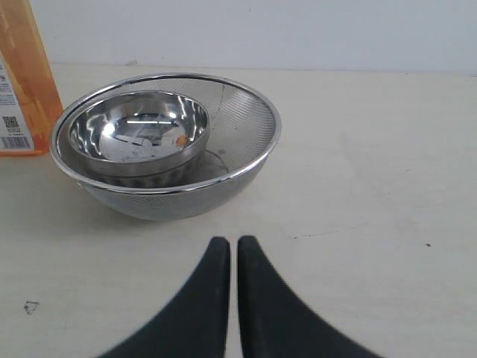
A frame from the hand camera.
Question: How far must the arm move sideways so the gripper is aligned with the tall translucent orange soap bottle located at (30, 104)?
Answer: Approximately 22.1 centimetres left.

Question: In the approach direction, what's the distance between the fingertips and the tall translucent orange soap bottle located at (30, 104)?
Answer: 30.2 centimetres forward.

